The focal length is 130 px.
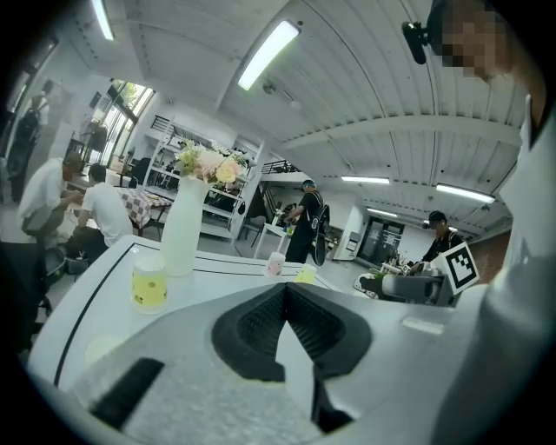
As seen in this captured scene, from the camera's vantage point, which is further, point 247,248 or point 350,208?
point 350,208

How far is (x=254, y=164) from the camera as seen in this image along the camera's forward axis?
9.194ft

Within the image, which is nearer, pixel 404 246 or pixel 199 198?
pixel 199 198

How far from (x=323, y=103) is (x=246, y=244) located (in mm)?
3250

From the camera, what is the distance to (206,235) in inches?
103.59

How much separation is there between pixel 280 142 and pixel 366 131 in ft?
7.61

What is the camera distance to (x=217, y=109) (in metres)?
2.22

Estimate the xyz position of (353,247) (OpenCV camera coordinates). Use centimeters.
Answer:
(262.6, 105.1, 451.5)

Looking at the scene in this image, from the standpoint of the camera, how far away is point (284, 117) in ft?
7.65

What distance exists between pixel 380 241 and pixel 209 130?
31.938 ft

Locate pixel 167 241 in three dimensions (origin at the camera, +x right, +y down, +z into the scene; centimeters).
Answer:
(-26.0, 5.0, 23.7)

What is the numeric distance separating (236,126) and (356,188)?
14.112ft

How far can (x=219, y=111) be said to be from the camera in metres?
2.34

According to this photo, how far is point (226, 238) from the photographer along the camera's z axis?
296.4 centimetres

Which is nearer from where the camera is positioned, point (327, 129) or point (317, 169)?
point (327, 129)

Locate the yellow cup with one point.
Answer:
(148, 282)

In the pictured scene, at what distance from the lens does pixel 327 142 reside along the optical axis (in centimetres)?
263.3

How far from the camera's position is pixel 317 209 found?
1.79 metres
